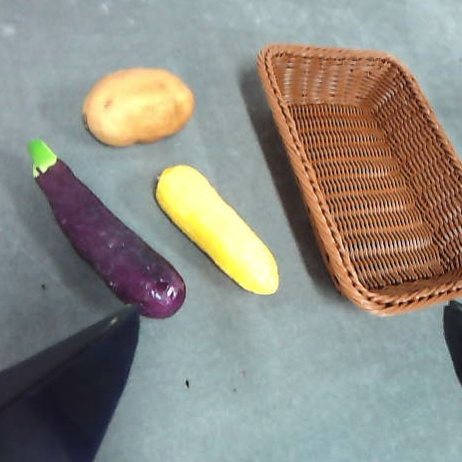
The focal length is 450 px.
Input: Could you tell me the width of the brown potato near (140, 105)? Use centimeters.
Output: Probably around 6.1 cm.
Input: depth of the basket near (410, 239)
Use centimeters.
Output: Approximately 46.8 cm.
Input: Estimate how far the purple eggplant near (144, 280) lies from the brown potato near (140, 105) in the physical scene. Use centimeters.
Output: ~15.4 cm
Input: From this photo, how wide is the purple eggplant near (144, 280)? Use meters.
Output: That'd be about 0.037 m.
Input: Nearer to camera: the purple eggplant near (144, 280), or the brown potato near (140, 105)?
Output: Should be the purple eggplant.
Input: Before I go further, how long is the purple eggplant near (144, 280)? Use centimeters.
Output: Roughly 15.0 cm at its longest.
